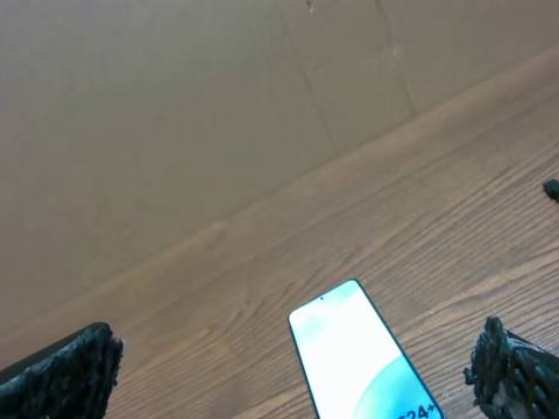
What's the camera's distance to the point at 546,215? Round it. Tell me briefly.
From the lens, the point at 546,215 is about 32 cm away.
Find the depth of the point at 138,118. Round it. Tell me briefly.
The point at 138,118 has a depth from the camera of 57 cm.
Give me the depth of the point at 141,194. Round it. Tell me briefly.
Looking through the camera, the point at 141,194 is about 61 cm away.
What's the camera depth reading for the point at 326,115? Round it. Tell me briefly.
The camera is separated from the point at 326,115 by 61 cm.
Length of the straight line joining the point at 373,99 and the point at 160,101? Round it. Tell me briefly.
Between the point at 373,99 and the point at 160,101, the distance is 33 cm.
